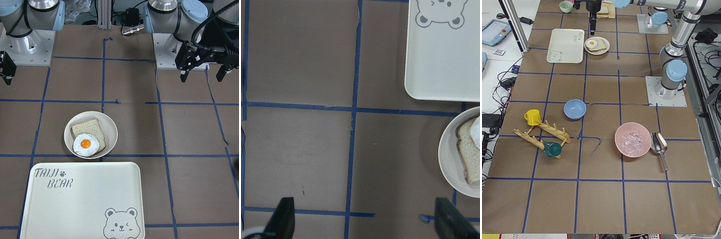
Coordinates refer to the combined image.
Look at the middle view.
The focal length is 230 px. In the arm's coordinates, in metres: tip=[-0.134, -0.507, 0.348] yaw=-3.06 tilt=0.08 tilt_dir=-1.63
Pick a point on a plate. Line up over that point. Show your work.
Plate: at (448, 155)
Spot straight below the gripper: (350, 141)
Gap right in the picture ≈ 0.215 m
Gap up in the picture ≈ -0.035 m
Picture right, in the arm's axes = (cos(yaw), sin(yaw)) = (cos(-3.06), sin(-3.06)) = (-0.997, -0.082)
Picture up, in the arm's axes = (-sin(yaw), cos(yaw)) = (0.082, -0.997)
Move = gap right · picture right + gap up · picture up = 0.215 · (-0.997, -0.082) + (-0.035) · (0.082, -0.997) = (-0.217, 0.017) m
Target = tip + move = (-0.134, -0.507) + (-0.217, 0.017) = (-0.351, -0.490) m
Distance to move = √((-0.217)² + 0.017²) = 0.218 m
Lined up already (within 0.02 m)? 0.218 ≥ 0.02, so no
